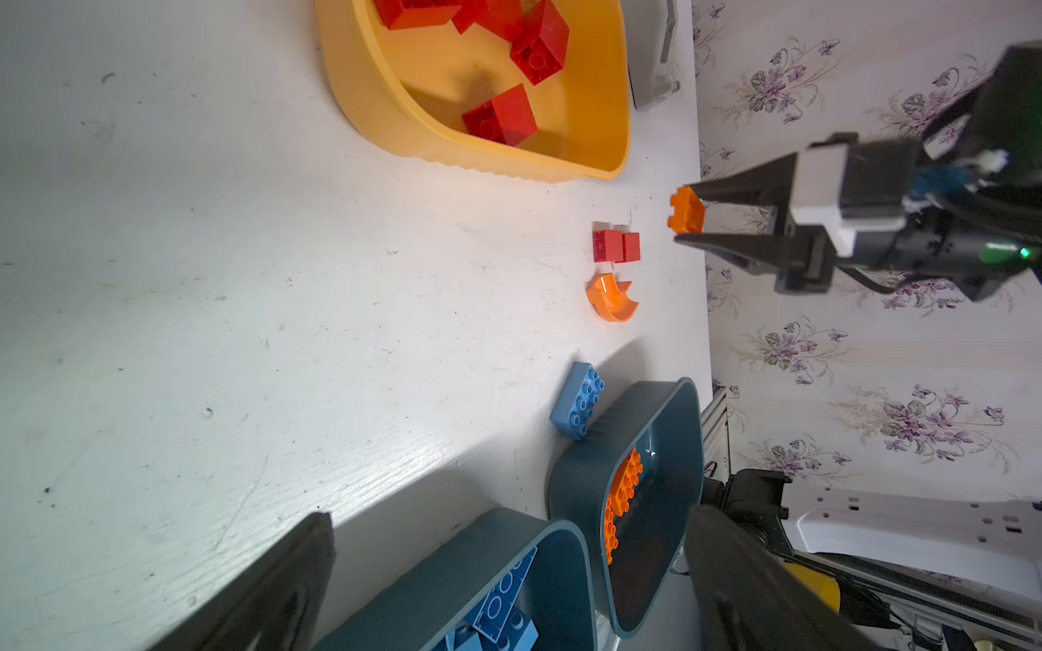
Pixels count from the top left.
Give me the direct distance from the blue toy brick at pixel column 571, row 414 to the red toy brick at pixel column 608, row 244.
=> 17.2 cm.
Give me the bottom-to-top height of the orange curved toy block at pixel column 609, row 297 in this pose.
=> 1.5 cm.
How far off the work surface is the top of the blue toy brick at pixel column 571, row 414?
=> 2.3 cm.
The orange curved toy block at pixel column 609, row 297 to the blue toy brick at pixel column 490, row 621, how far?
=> 28.9 cm.
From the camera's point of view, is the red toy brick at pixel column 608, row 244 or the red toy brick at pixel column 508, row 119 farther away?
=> The red toy brick at pixel column 608, row 244.
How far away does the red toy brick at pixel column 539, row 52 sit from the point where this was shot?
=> 29.0 cm.
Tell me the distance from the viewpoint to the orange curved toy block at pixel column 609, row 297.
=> 39.8 cm.
